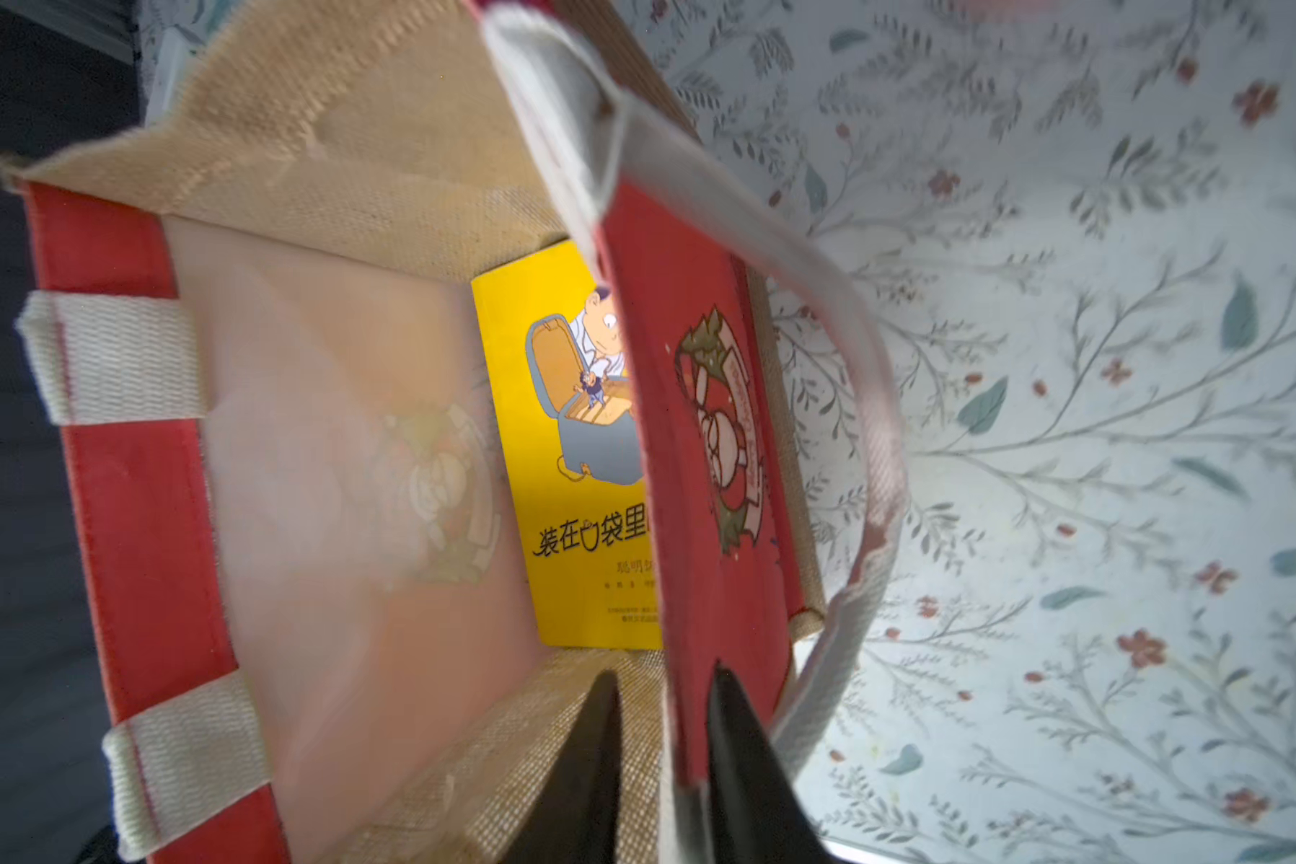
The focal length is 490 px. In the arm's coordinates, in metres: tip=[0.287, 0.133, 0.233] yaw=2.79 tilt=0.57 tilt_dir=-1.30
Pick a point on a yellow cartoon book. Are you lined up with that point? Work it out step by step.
Yellow cartoon book: at (545, 314)
Where the gripper would land: (675, 702)
Gap right in the image ≈ -0.125 m
Gap up in the image ≈ 0.104 m
Image right, in the arm's axes = (cos(yaw), sin(yaw)) = (cos(2.79), sin(2.79)) = (-0.939, 0.344)
Image up, in the arm's axes = (-sin(yaw), cos(yaw)) = (-0.344, -0.939)
Move = gap right × image right + gap up × image up = -0.125 × (-0.939, 0.344) + 0.104 × (-0.344, -0.939) = (0.082, -0.141) m
New position = tip + move = (0.287, 0.133) + (0.082, -0.141) = (0.369, -0.008) m
Length of the move = √(0.082² + (-0.141)²) = 0.163 m
Lined up (within 0.02 m)? 0.163 ≥ 0.02, so no
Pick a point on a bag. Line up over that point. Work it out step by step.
Bag: at (329, 437)
Where the gripper would land: (675, 702)
Gap right in the image ≈ -0.186 m
Gap up in the image ≈ 0.043 m
Image right, in the arm's axes = (cos(yaw), sin(yaw)) = (cos(2.79), sin(2.79)) = (-0.939, 0.344)
Image up, in the arm's axes = (-sin(yaw), cos(yaw)) = (-0.344, -0.939)
Move = gap right × image right + gap up × image up = -0.186 × (-0.939, 0.344) + 0.043 × (-0.344, -0.939) = (0.160, -0.104) m
New position = tip + move = (0.287, 0.133) + (0.160, -0.104) = (0.447, 0.029) m
Length of the move = √(0.160² + (-0.104)²) = 0.191 m
Already lined up (within 0.02 m)? 0.191 ≥ 0.02, so no
